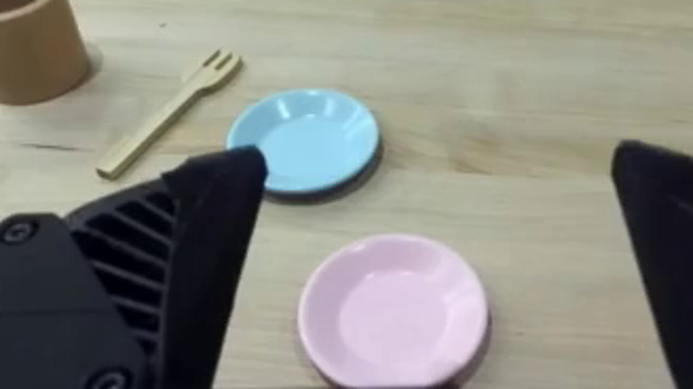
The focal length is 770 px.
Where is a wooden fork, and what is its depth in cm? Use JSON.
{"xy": [172, 113], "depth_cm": 42.9}
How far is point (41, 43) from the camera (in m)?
0.426
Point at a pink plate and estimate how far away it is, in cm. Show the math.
Location: (391, 309)
Edges: (298, 311), (489, 311)
Span in the image = 489 − 298 = 191 px
Actual span ≈ 7.9 cm
Depth = focal length × actual span ÷ span in the image = 770 × 7.9 ÷ 191 = 31.8 cm
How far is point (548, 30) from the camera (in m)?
0.499
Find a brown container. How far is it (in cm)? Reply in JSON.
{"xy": [17, 34], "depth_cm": 41.6}
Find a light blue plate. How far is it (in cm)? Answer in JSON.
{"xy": [303, 140], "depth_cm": 41.0}
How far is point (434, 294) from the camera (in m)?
0.332
